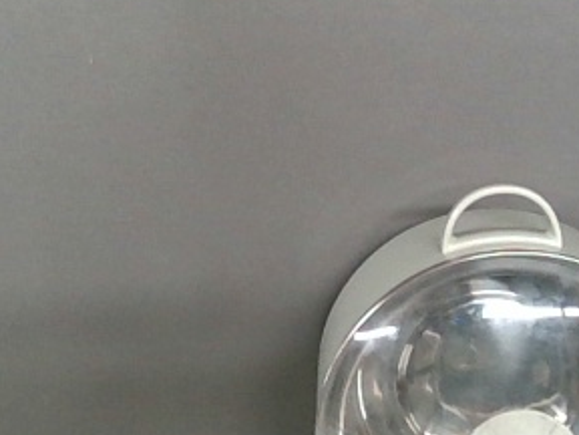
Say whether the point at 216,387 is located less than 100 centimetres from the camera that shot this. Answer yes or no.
yes

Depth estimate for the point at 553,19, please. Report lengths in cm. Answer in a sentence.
The point at 553,19 has a depth from the camera of 54.6 centimetres.

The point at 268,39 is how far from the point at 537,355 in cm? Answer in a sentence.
The segment joining the point at 537,355 and the point at 268,39 has a length of 30.1 centimetres.

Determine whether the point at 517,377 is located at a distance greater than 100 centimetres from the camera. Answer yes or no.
no

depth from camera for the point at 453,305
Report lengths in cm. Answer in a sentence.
The camera sees the point at 453,305 at a depth of 54.9 centimetres.

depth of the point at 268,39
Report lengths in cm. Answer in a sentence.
The photo places the point at 268,39 at a depth of 56.6 centimetres.

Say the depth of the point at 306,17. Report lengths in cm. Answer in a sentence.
From the viewpoint of this photo, the point at 306,17 is 56.0 centimetres away.

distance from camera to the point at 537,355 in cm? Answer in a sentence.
From the viewpoint of this photo, the point at 537,355 is 55.8 centimetres away.

